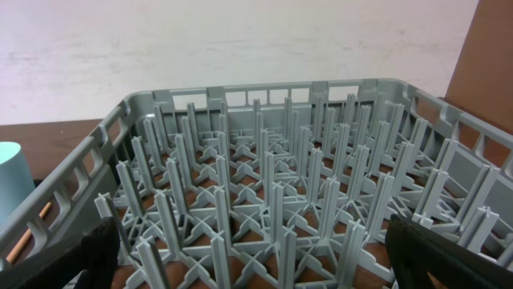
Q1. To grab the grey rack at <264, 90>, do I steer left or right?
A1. right

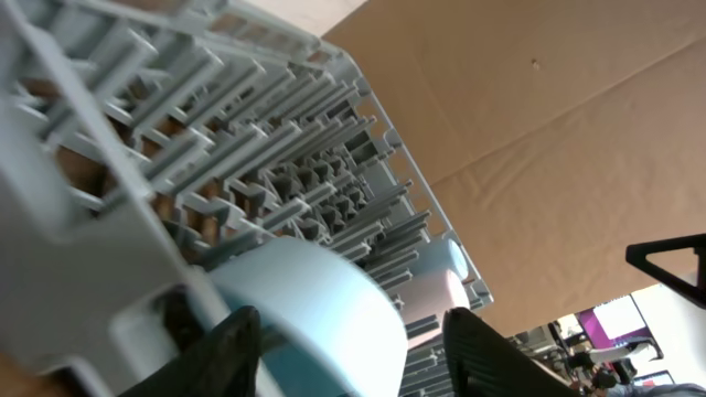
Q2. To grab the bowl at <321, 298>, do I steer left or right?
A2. left

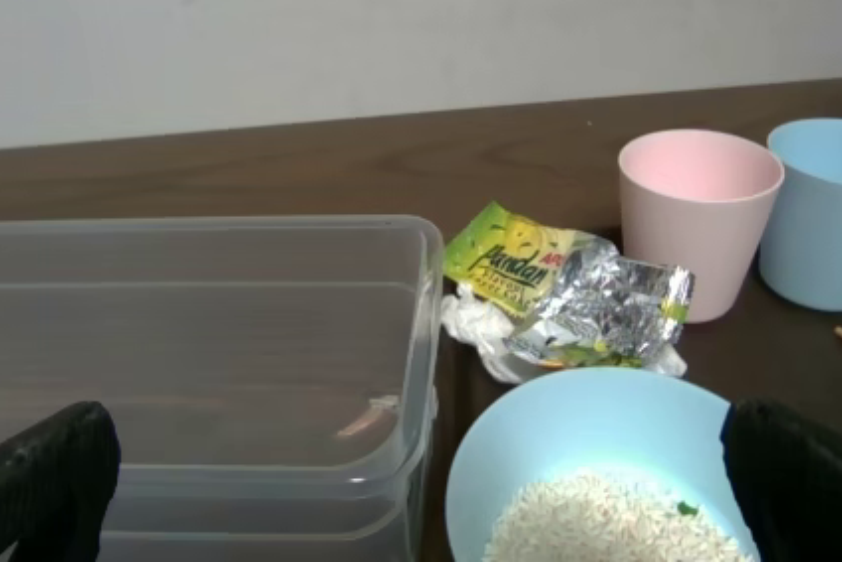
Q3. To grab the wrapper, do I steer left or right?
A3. right

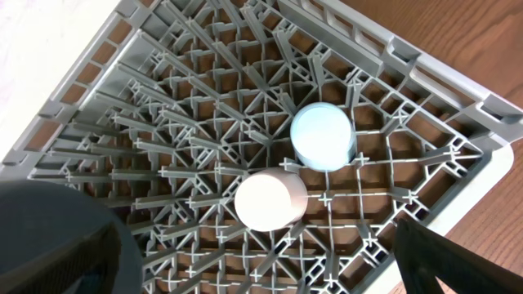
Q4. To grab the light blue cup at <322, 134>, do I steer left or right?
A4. right

